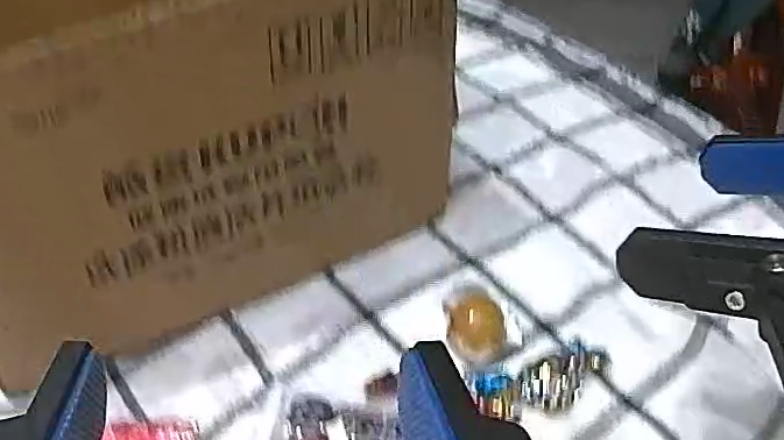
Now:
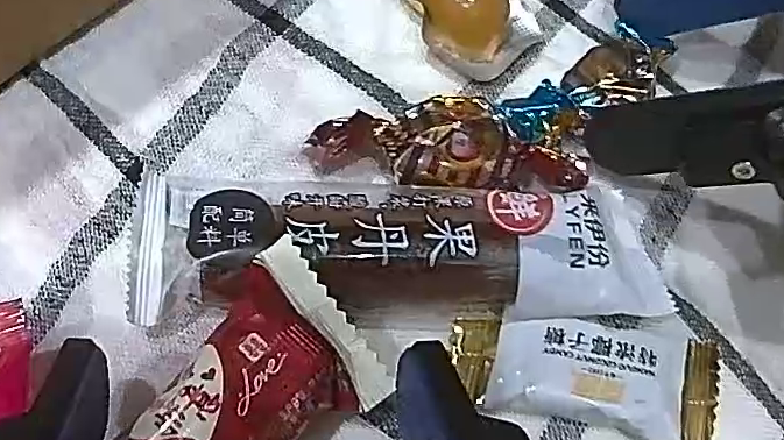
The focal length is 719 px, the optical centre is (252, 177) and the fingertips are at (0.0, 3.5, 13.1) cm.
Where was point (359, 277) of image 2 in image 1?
out of view
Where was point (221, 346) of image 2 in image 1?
out of view
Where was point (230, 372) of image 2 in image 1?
out of view
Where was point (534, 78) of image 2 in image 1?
[506, 367]
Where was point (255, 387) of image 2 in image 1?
out of view
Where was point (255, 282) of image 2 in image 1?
out of view
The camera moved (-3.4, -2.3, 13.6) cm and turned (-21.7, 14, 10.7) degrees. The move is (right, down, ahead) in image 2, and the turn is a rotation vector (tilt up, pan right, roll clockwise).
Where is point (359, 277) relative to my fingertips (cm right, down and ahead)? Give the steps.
In image 1: out of view, so can't triangulate
Estimated depth ≈ 13.3 cm
Right of the camera = (x - centre x) * depth / focal length = (359 - 252) * 13.3 / 719 = 2.0 cm
Down from the camera = (y - centre y) * depth / focal length = (277 - 177) * 13.3 / 719 = 1.8 cm
From the fingertips = (right, down, depth) - fingertips = (2.0, 1.8, 13.3) - (0.0, 3.5, 13.1) = (2.0, -1.7, 0.2) cm
Would the fingertips close on that exact spot? maybe
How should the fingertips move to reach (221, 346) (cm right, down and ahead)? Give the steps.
In image 1: out of view, so can't triangulate
Estimated depth ≈ 12.3 cm
Right of the camera = (x - centre x) * depth / focal length = (221 - 252) * 12.3 / 719 = -0.5 cm
Down from the camera = (y - centre y) * depth / focal length = (346 - 177) * 12.3 / 719 = 2.9 cm
From the fingertips = (right, down, depth) - fingertips = (-0.5, 2.9, 12.3) - (0.0, 3.5, 13.1) = (-0.5, -0.6, -0.8) cm
Would the fingertips close on that exact spot? yes
